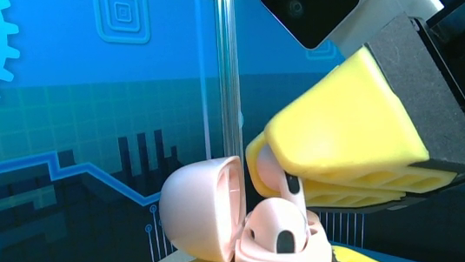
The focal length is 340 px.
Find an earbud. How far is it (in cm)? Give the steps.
Location: (271, 172)
Edge pixels: (258, 156), (305, 206)
Apparent span = sqrt((305 - 258)^2 + (206 - 156)^2) = 69 px
Actual span ≈ 1.9 cm
Depth = focal length * actual span / apparent span = 340 * 1.9 / 69 = 9.4 cm
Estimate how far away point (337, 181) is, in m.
0.090
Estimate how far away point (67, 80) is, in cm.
57.5
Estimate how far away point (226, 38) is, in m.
0.862
